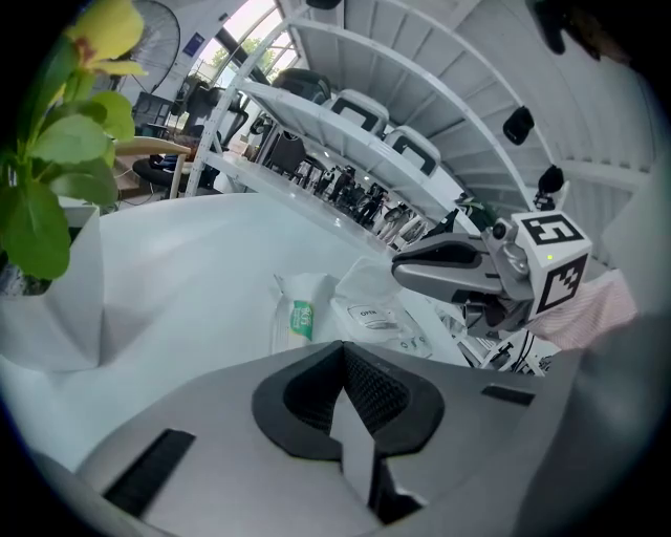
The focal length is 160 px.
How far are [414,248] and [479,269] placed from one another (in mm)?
72

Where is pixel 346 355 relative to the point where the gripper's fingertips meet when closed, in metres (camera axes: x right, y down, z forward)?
(-0.003, 0.006, -0.012)

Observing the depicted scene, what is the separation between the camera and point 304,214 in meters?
0.639

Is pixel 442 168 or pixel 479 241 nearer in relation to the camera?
pixel 479 241

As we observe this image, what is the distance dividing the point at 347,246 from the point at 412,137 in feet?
2.131

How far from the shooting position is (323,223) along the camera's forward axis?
2.161 ft

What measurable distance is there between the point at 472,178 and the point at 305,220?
124.4 cm

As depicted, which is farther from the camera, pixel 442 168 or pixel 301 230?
pixel 442 168

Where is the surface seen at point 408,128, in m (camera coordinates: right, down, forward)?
(0.338, -0.669, 0.581)

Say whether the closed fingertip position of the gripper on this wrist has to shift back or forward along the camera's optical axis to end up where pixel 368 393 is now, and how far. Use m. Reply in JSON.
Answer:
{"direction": "back", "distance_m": 0.036}

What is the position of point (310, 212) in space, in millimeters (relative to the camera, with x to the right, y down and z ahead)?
(-118, -232, 649)

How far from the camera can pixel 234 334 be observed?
106 millimetres

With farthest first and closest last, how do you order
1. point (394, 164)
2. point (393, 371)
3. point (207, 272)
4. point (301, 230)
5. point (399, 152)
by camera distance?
point (399, 152) → point (394, 164) → point (301, 230) → point (207, 272) → point (393, 371)

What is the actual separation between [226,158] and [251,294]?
828mm

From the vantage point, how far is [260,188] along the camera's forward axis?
0.586 metres

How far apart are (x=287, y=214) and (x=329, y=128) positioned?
0.486 metres

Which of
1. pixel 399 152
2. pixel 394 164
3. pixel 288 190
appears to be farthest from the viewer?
pixel 288 190

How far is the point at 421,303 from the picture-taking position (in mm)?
446

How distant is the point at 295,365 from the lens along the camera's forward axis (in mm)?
70

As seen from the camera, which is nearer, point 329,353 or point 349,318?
point 329,353

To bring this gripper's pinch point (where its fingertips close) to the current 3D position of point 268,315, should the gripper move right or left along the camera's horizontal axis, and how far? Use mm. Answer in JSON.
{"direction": "left", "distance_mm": 74}

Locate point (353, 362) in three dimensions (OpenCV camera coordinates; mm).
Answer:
(10, 60, 90)

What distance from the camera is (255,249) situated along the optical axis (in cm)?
21.3

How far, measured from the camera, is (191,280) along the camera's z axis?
4.50 inches

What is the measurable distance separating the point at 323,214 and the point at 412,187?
1.475 ft

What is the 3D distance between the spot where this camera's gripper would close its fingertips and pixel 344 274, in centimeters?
21.0

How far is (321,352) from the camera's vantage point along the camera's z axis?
0.090m
